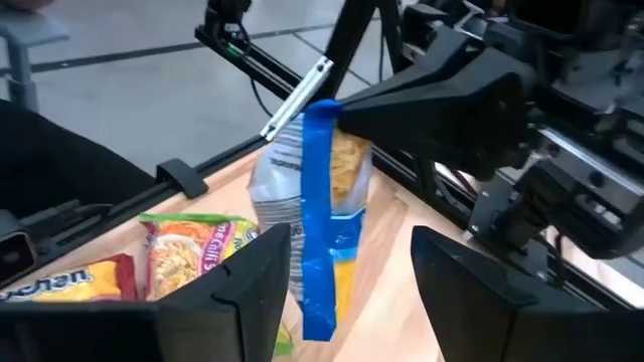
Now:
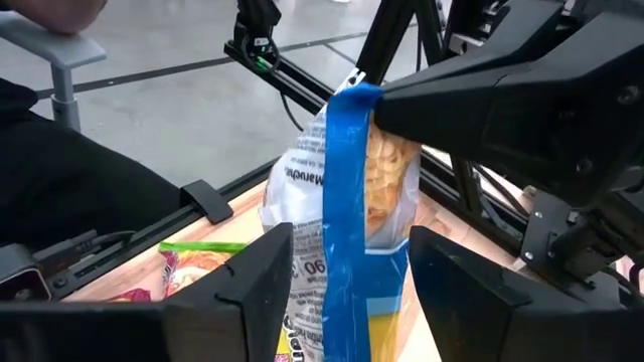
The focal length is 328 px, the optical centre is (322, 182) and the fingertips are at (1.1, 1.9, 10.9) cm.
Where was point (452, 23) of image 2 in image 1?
[404, 31]
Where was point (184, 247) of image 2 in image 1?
[164, 218]
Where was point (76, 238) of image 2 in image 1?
[60, 207]
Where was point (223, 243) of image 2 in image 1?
[201, 214]
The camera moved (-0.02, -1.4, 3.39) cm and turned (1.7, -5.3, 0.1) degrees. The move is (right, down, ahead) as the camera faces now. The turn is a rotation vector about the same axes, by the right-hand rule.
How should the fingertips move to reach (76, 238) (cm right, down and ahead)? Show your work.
In image 1: (60, 207)
Lens distortion: small
Without the rotation = (60, 207) rotated by (-1.7, 5.3, -0.1) degrees = (106, 215)
Parallax in x = 106 − 76 = 30 px
Pixels from centre = 106 − 322 = -216 px
Depth = (focal length × move right − pixels from centre × move ahead) ÷ parallax = (328 × (-0.02) − (-216) × 3.39) ÷ 30 = (-6.56 − (-732.24)) ÷ 30 = 725.68 ÷ 30 = 24.2 cm
Right of the camera ≈ -18.3 cm
Down from the camera ≈ 4.2 cm
Offset = (right, down, depth) − fingertips = (-18.3, 4.2, 24.2) − (1.1, 1.9, 10.9) = (-19.4, 2.3, 13.3) cm
Between the fingers? no
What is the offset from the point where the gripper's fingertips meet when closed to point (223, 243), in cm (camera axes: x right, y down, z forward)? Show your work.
In image 1: (201, 214)
Lens distortion: small
Without the rotation = (201, 214) rotated by (-1.7, 5.3, -0.1) degrees = (234, 223)
Parallax in y = 223 − 243 = -20 px
Pixels from centre = 223 − 182 = 41 px
Depth = (focal length × move down − pixels from centre × move ahead) ÷ parallax = (328 × (-1.4) − 41 × 3.39) ÷ (-20) = (-459.2 − 138.99) ÷ (-20) = -598.19 ÷ (-20) = 29.9 cm
Right of the camera = (x − centre x) × depth ÷ focal length = (223 − 322) × 29.9 ÷ 328 = -9.0 cm
Down from the camera = (y − centre y) × depth ÷ focal length = (243 − 182) × 29.9 ÷ 328 = 5.6 cm
Offset = (right, down, depth) − fingertips = (-9.0, 5.6, 29.9) − (1.1, 1.9, 10.9) = (-10.1, 3.7, 19.0) cm
Between the fingers? no
